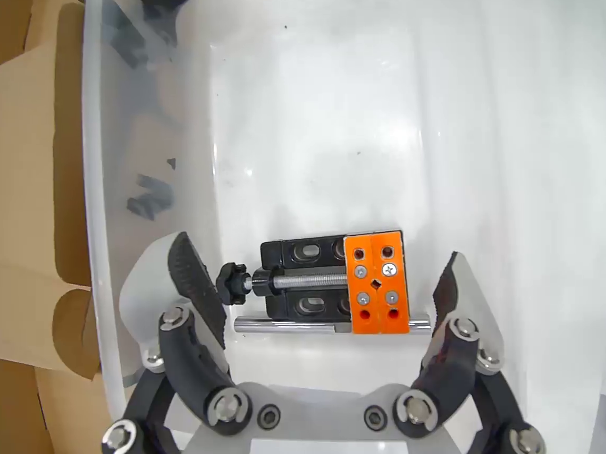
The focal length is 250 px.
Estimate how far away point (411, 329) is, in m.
0.18
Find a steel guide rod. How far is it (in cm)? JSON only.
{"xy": [288, 324], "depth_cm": 19.3}
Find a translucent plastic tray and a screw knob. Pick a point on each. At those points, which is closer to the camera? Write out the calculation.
Translucent plastic tray: pixel (94, 169), depth ≈ 13.6 cm
Screw knob: pixel (230, 282), depth ≈ 18.4 cm
Compare the depths: 13.6 < 18.4
Closer: translucent plastic tray
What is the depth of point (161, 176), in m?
0.18
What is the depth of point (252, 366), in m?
0.21
